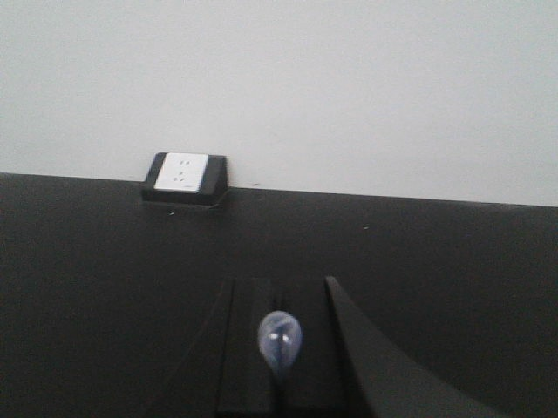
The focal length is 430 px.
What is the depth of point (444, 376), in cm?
42.7
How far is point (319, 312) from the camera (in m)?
0.106
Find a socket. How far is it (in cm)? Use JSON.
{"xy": [193, 178], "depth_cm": 79.5}
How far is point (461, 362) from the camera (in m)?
0.442
